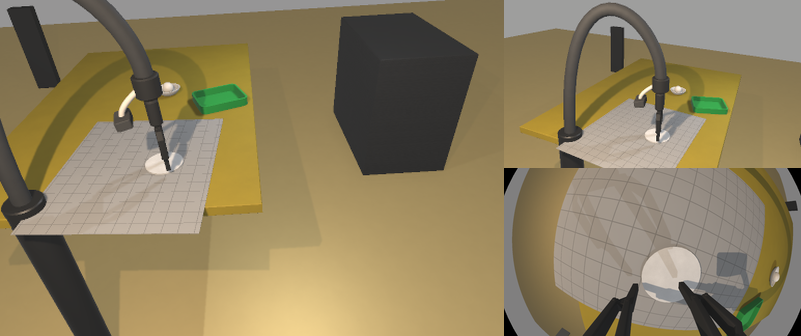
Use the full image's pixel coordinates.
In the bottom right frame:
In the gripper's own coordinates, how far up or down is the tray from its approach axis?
133 millimeters down.
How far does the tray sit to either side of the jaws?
278 millimeters to the right.
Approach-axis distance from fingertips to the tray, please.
6 millimeters.
